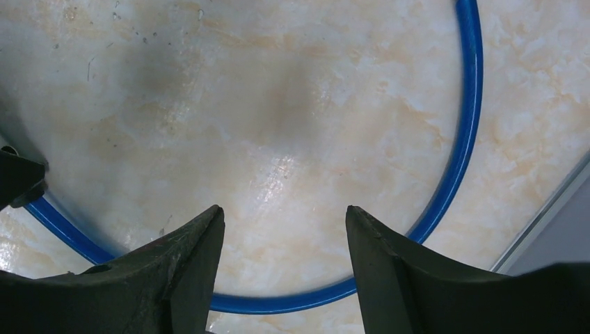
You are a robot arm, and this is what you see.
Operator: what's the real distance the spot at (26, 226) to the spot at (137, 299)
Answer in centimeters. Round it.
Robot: Approx. 24 cm
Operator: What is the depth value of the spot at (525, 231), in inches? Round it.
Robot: Approx. 11 in
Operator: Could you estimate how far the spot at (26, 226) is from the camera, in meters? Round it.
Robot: Approx. 0.23 m
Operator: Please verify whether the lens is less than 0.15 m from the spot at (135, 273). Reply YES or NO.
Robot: YES
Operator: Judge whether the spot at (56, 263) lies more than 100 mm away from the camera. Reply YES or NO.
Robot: YES
